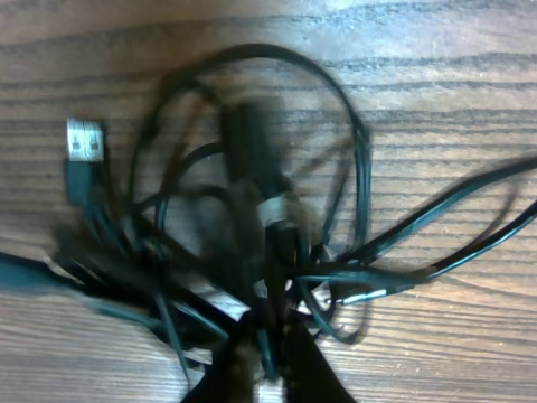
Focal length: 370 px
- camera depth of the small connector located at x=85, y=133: 5.4 inches
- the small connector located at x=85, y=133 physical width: 0.5 inches
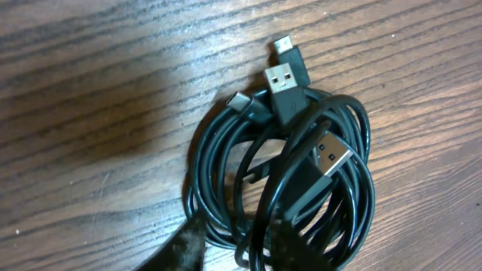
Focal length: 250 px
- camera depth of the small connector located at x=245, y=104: 4.6 inches
